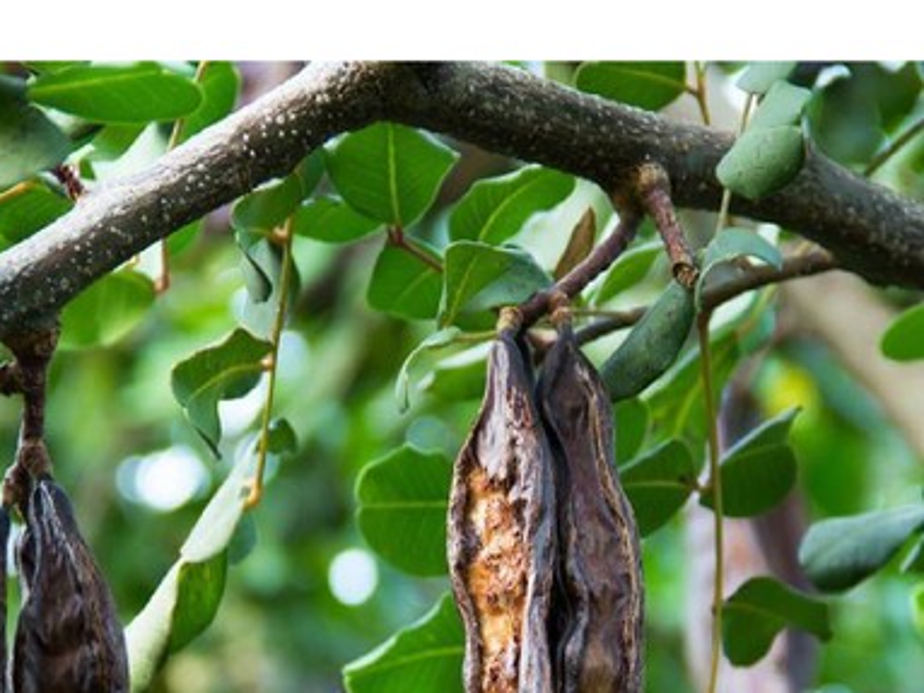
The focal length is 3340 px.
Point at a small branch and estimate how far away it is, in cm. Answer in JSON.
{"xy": [667, 223], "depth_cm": 65.5}
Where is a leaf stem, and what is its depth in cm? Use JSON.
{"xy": [717, 505], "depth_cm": 75.5}
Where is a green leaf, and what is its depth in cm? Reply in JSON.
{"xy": [189, 583], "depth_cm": 71.5}
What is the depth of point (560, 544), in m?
0.613
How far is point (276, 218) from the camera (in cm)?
70.3
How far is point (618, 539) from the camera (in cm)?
61.7
